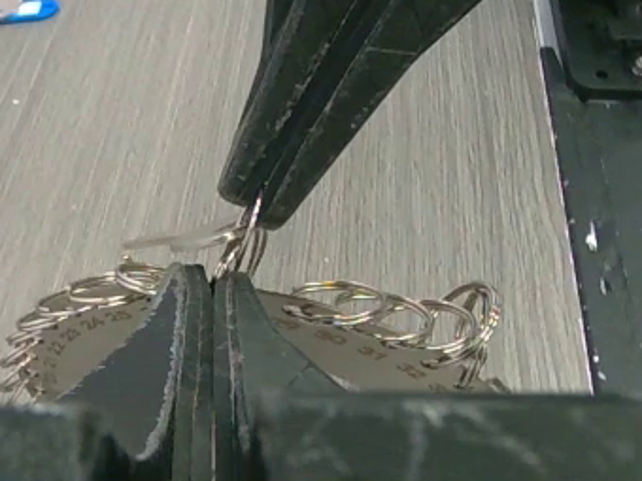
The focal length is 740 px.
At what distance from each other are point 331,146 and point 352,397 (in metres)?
0.088

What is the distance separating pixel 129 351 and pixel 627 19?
39.5 centimetres

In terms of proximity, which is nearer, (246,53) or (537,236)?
(537,236)

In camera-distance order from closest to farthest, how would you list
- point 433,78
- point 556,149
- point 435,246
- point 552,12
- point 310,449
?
point 310,449, point 435,246, point 556,149, point 433,78, point 552,12

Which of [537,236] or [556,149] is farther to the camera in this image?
[556,149]

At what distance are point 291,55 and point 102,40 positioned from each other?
13.74 inches

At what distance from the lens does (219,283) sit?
0.438 feet

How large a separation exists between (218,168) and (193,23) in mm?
120

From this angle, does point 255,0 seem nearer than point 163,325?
No

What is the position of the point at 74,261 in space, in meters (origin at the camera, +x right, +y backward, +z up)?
(-0.114, -0.334, -0.010)

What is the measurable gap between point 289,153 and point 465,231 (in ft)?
0.766

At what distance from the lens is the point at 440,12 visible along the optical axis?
0.351 ft

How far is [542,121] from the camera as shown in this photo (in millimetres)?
387

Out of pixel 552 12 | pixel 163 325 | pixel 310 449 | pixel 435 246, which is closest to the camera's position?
pixel 310 449

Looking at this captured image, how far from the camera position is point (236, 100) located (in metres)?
0.396

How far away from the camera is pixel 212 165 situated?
1.212 ft

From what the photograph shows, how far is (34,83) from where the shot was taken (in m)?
0.404

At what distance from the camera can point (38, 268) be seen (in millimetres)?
331

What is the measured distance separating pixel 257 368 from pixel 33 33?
40.4 cm

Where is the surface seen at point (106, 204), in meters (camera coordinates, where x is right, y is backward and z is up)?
(-0.105, -0.354, 0.017)

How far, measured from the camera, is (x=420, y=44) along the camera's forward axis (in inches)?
4.34

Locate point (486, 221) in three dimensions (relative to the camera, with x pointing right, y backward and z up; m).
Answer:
(0.074, -0.349, 0.009)

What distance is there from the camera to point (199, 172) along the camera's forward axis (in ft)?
1.199
